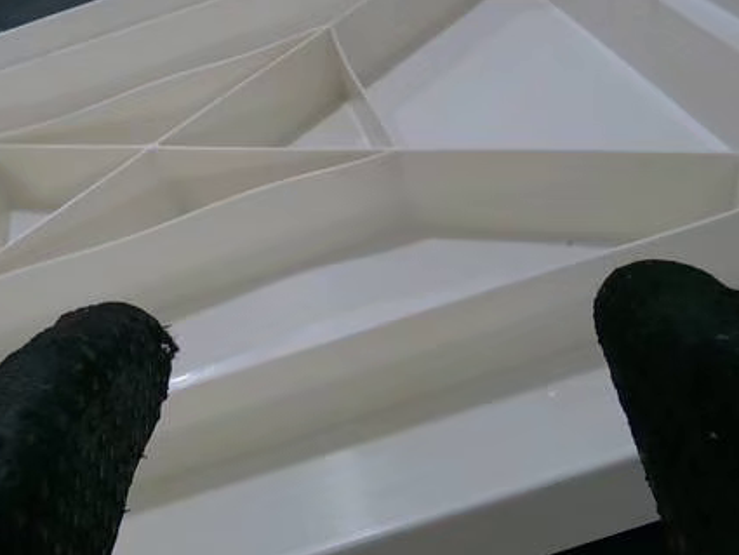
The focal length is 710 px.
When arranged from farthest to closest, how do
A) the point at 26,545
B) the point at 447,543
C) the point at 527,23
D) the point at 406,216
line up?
the point at 527,23, the point at 406,216, the point at 447,543, the point at 26,545

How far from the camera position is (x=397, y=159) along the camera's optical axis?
0.191 m

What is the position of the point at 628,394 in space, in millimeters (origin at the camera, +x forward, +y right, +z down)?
(92, 33, 15)

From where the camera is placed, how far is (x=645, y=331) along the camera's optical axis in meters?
0.088

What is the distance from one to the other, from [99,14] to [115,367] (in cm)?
30.0

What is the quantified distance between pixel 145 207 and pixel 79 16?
0.525 feet

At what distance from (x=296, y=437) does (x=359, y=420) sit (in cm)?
1.5

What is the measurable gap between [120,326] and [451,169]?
4.81 inches

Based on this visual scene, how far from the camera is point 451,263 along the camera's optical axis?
7.63 inches

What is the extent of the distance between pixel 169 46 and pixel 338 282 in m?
0.164

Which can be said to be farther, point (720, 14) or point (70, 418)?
point (720, 14)

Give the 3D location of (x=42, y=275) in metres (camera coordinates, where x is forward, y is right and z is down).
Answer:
(0.189, -0.090, 0.000)

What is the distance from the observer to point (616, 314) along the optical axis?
9.6cm

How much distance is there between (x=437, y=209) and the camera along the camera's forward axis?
0.199 meters

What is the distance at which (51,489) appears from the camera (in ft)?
0.209

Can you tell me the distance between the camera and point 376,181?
0.196 meters

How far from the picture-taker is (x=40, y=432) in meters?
0.065

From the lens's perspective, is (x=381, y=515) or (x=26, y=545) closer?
(x=26, y=545)

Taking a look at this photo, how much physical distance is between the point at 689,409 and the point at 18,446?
0.068 metres

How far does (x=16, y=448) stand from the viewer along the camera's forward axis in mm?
63

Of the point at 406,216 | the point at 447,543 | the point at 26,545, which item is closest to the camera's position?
the point at 26,545

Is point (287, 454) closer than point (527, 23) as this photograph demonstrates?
Yes

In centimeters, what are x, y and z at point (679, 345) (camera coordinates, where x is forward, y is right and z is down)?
(8.0, 3.4, 0.8)
